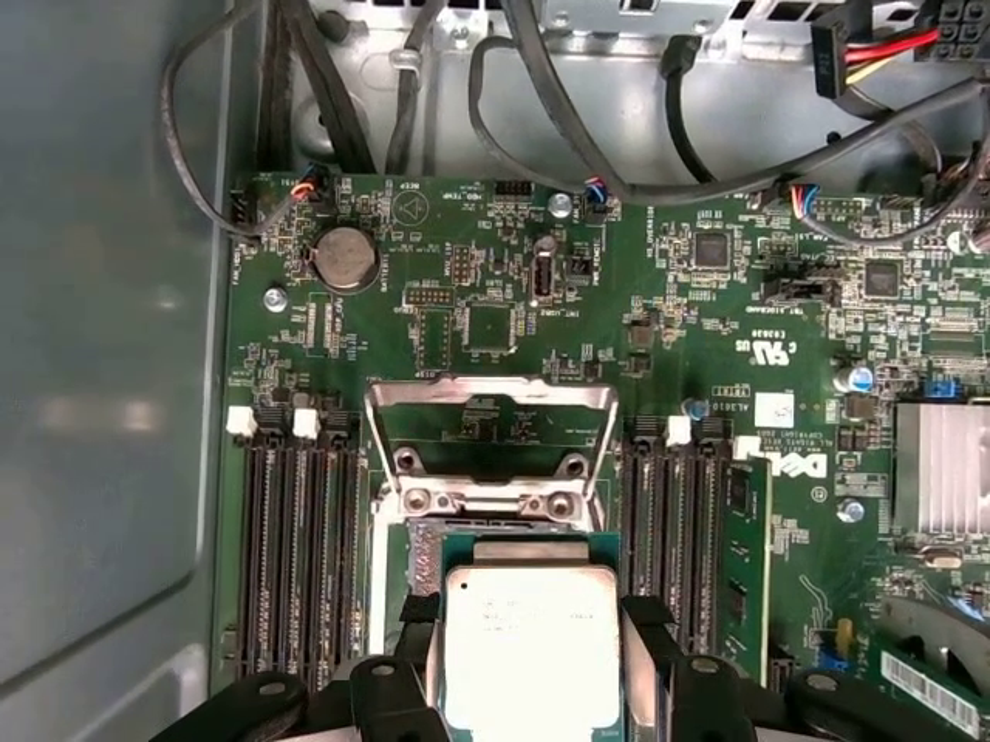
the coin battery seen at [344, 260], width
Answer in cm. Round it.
2 centimetres
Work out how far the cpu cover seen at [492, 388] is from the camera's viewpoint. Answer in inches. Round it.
8 inches
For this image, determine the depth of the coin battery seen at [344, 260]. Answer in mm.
199 millimetres
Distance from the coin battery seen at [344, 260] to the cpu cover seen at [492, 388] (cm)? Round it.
6 centimetres
